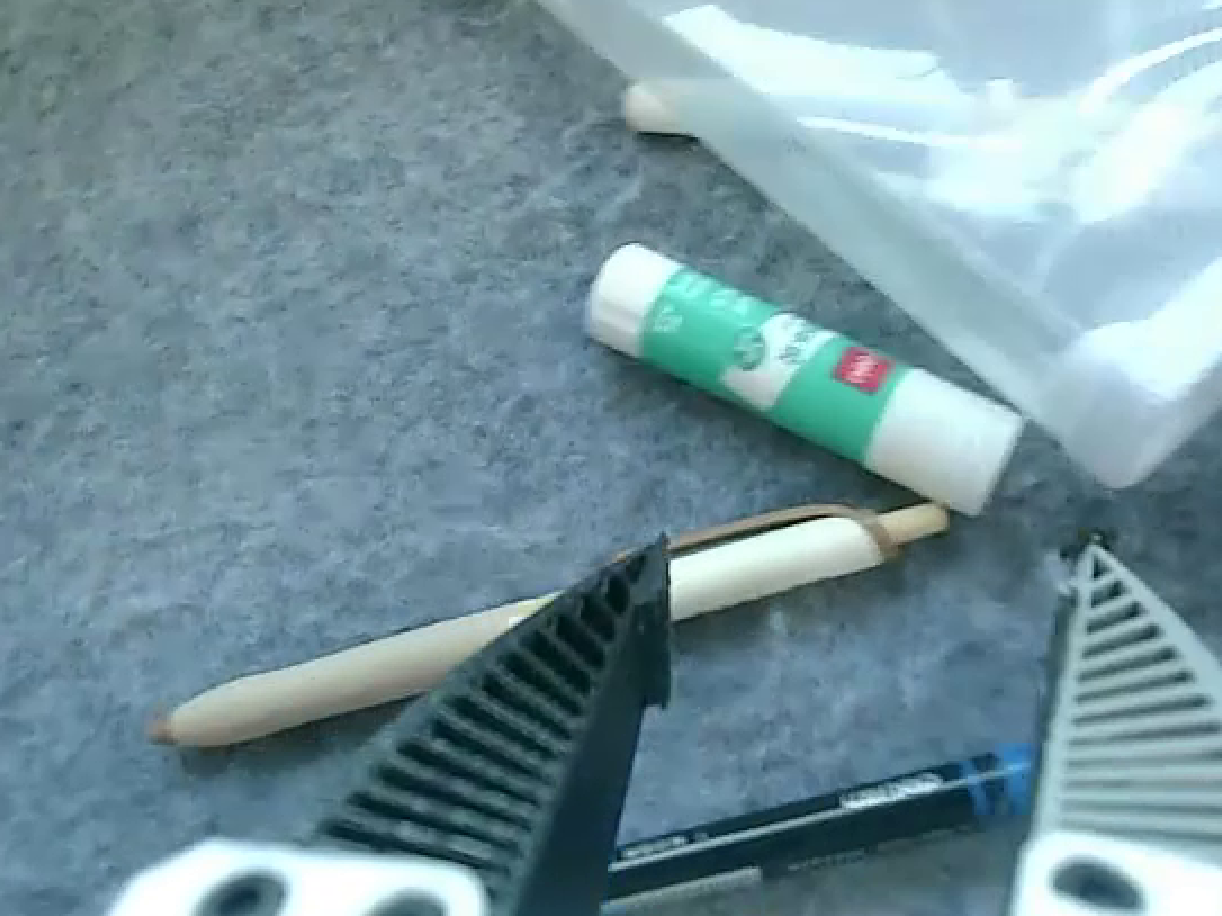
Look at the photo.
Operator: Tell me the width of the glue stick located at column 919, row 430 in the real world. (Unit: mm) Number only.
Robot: 19
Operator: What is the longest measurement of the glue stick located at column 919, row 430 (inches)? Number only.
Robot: 3.2
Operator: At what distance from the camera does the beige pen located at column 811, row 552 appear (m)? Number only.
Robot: 0.173
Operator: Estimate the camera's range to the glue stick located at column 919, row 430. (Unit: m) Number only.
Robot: 0.172
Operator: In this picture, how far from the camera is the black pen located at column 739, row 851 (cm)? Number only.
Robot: 15.6
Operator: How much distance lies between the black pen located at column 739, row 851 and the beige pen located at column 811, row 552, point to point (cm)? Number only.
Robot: 4.9
